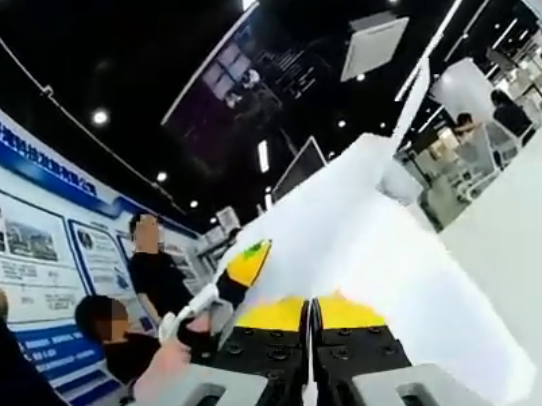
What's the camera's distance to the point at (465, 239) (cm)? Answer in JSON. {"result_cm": 38.4}
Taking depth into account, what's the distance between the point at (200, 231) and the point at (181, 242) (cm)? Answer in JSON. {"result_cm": 63.6}
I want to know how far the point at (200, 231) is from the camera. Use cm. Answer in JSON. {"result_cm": 518.3}
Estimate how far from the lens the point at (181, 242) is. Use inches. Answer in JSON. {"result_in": 180.7}
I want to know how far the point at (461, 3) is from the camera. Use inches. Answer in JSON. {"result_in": 116.2}
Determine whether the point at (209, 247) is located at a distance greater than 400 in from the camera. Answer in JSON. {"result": false}
